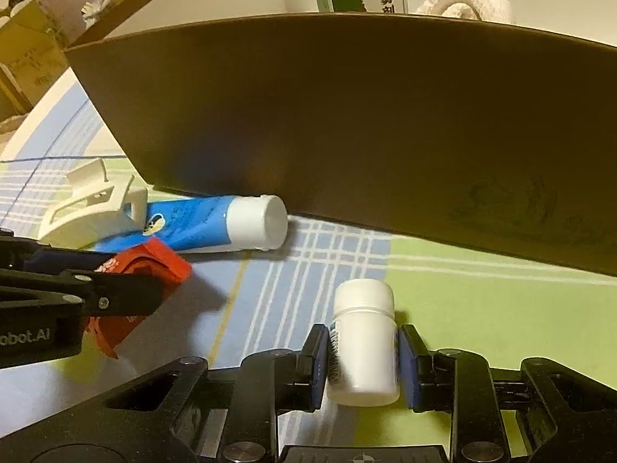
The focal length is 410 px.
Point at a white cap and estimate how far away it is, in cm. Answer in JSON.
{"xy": [256, 223], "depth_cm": 19.4}
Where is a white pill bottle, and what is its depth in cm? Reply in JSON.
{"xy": [362, 373], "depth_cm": 12.4}
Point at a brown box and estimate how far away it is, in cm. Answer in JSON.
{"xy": [609, 137], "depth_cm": 11.6}
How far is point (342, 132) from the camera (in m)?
0.159
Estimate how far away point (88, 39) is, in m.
0.175
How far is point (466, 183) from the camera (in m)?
0.161
